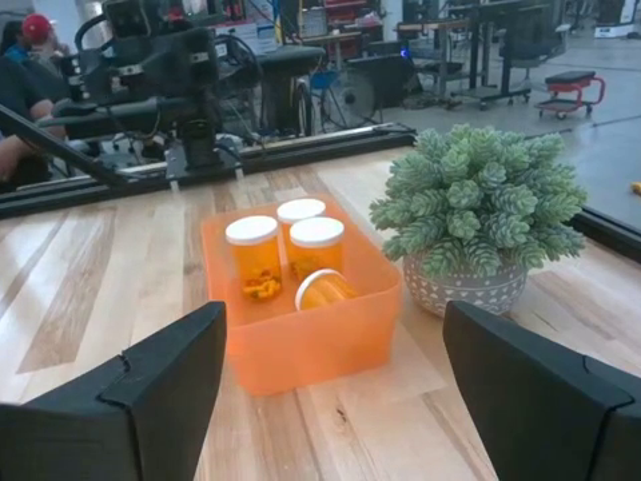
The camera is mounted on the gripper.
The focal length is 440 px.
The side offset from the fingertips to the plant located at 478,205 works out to eleven centimetres to the right.
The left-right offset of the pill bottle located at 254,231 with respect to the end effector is five centimetres to the left.
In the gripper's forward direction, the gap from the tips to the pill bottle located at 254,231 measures twenty-six centimetres.
